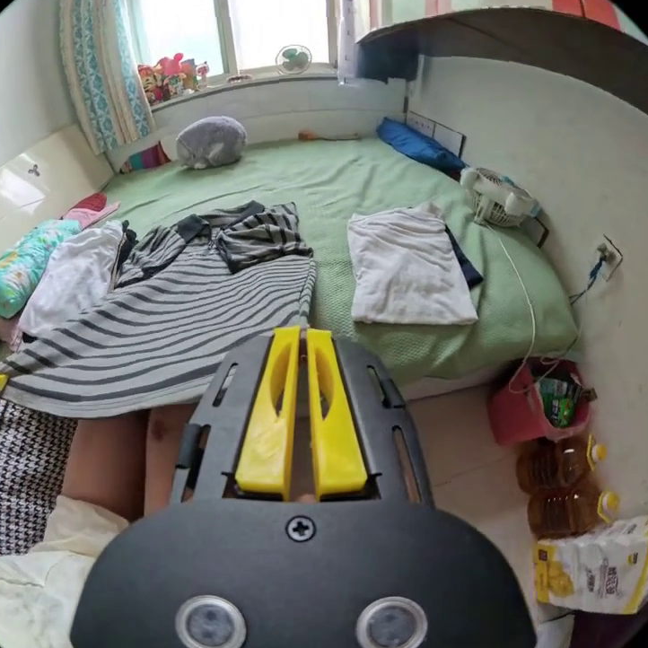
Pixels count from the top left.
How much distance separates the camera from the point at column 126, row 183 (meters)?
~1.161m.

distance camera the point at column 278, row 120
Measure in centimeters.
~126.7cm.

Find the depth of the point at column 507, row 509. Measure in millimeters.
~571mm.

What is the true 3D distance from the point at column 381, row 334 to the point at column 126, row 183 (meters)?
~1.792m.

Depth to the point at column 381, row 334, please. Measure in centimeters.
~45.3cm.

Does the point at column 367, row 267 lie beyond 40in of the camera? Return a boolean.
False

